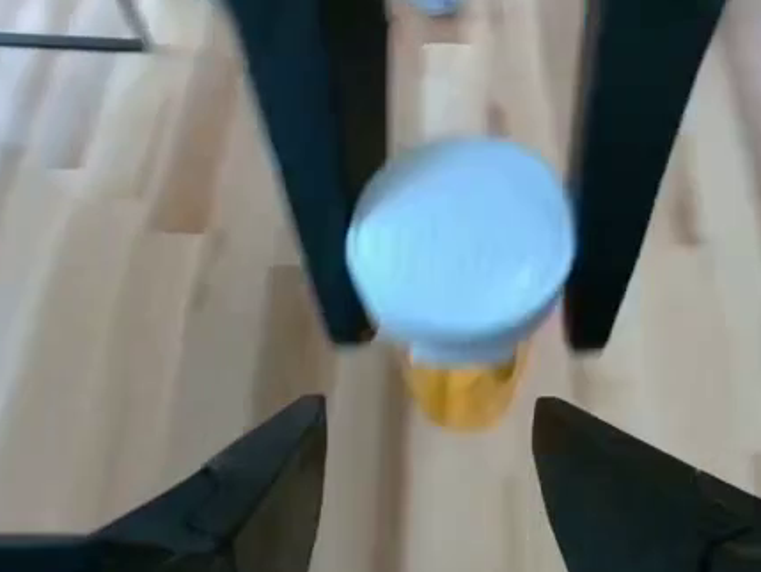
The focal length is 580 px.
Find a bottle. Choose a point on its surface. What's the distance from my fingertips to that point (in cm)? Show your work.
Where the fingertips would meet: at (441, 425), depth: about 11.0 cm
Bottle: at (462, 228), depth: about 7.6 cm
Ahead = object depth - fingertip depth = 7.6 - 11.0 = -3.4 cm
Right of the fingertips: about 0.0 cm
Down from the fingertips: about -3.2 cm
Distance = sqrt(ahead^2 + right^2 + down^2) = sqrt((-3.4)^2 + 0.0^2 + (-3.2)^2) = 4.7 cm
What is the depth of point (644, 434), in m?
0.307
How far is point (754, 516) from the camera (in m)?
0.064
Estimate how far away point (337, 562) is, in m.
0.281
